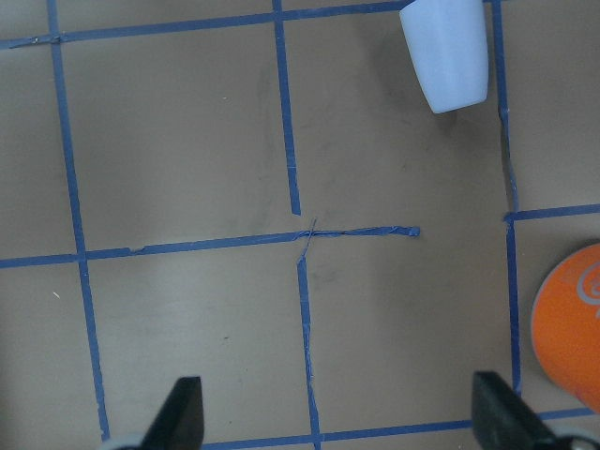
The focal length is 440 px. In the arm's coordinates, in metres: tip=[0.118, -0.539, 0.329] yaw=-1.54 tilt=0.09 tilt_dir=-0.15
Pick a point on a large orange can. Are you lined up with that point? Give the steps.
Large orange can: pixel (572, 320)
Spot straight below the gripper: (311, 272)
Gap right in the image ≈ 0.250 m
Gap up in the image ≈ -0.044 m
Image right, in the arm's axes = (cos(yaw), sin(yaw)) = (cos(-1.54), sin(-1.54)) = (0.031, -1.000)
Image up, in the arm's axes = (-sin(yaw), cos(yaw)) = (1.000, 0.031)
Move = gap right · image right + gap up · image up = 0.250 · (0.031, -1.000) + (-0.044) · (1.000, 0.031) = (-0.036, -0.251) m
Target = tip + move = (0.118, -0.539) + (-0.036, -0.251) = (0.082, -0.790) m
Distance to move = √((-0.036)² + (-0.251)²) = 0.254 m
Lined up (within 0.02 m)? 0.254 ≥ 0.02, so no
